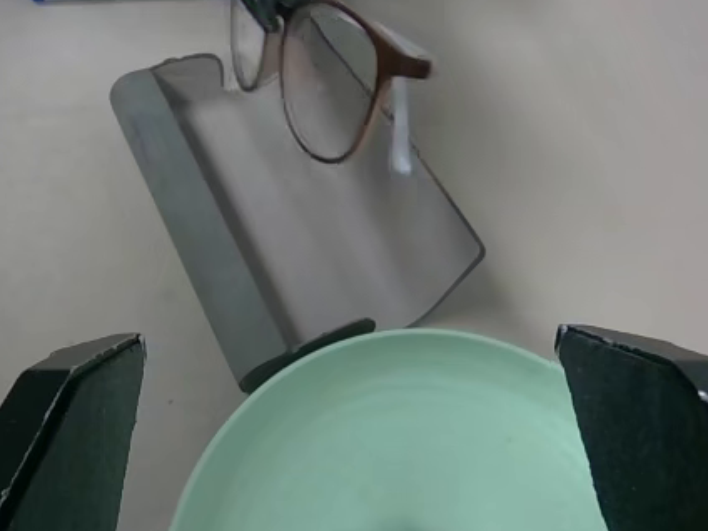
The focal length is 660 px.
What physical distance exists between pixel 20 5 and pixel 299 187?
0.166 meters

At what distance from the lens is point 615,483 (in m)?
0.090

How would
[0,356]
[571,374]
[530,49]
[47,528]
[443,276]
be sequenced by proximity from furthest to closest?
[530,49]
[443,276]
[0,356]
[571,374]
[47,528]

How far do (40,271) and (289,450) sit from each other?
0.375 ft

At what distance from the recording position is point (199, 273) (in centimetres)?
24.6

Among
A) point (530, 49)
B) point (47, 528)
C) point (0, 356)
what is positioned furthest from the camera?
point (530, 49)

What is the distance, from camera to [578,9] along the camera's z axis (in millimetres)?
371

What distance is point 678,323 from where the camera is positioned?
28.4 cm

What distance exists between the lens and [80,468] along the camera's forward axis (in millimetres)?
72

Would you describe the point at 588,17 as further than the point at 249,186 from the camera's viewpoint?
Yes

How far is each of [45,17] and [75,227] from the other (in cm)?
12.0

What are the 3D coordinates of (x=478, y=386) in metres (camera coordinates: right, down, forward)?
(0.044, 0.044, 0.243)

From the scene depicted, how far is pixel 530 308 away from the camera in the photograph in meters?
0.272

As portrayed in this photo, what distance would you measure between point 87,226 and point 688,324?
24.6 cm

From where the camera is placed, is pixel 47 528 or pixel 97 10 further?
pixel 97 10

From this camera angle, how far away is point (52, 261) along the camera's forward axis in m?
0.238

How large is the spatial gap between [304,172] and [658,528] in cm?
21.2

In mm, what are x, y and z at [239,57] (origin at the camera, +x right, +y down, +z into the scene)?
(-52, -94, 298)

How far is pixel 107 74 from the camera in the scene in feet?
0.941

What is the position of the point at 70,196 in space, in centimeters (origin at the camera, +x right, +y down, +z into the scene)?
(-11.3, -2.8, 25.3)

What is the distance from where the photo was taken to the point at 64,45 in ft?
0.954

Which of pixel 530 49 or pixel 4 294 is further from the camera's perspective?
pixel 530 49

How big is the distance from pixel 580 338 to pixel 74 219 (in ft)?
0.675
